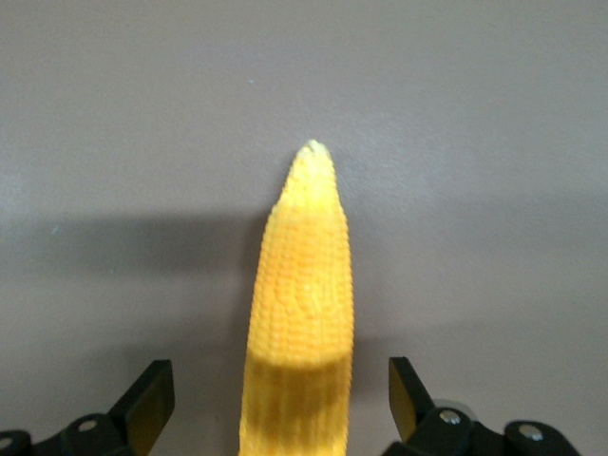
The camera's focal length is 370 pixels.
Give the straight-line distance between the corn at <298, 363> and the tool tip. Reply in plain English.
The gap between the jaw tips and the corn at <298, 363> is about 0.020 m.

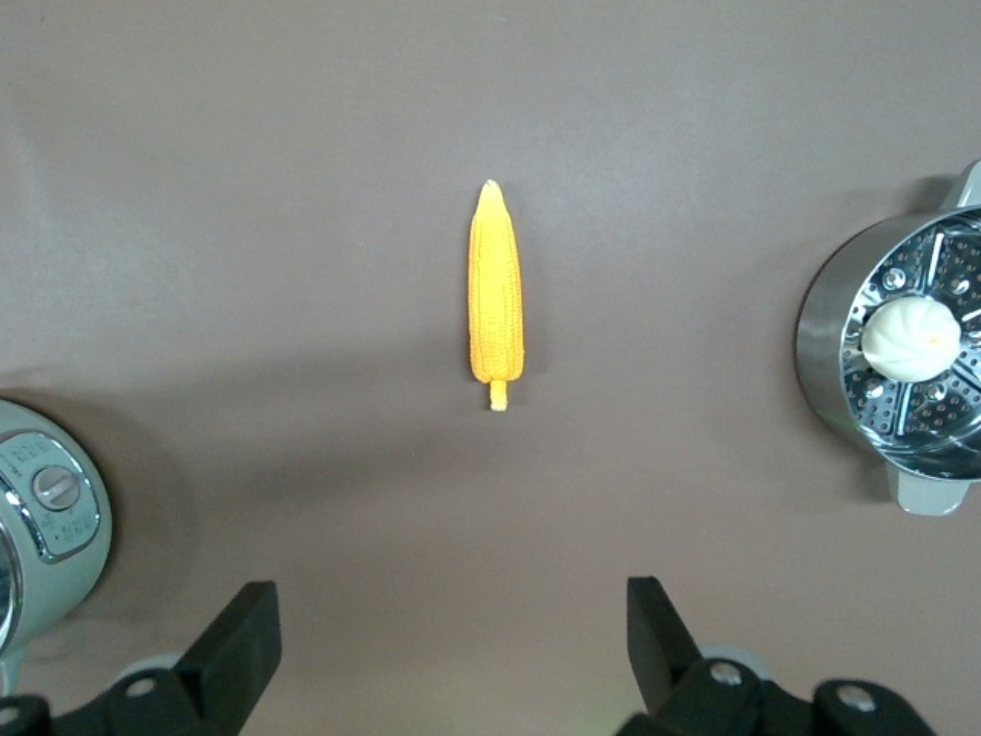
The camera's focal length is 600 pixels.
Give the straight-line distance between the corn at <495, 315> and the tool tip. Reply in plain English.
The gap between the jaw tips and the corn at <495, 315> is about 0.378 m.

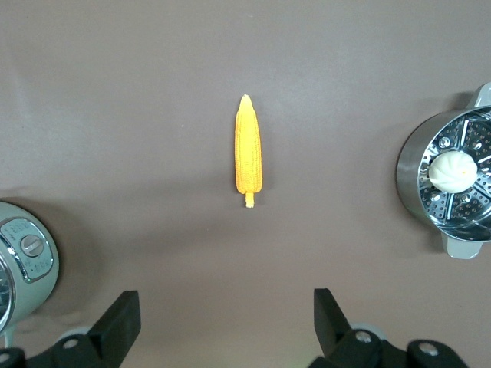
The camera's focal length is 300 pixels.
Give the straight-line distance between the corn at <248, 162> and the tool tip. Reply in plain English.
The gap between the jaw tips and the corn at <248, 162> is about 0.385 m.

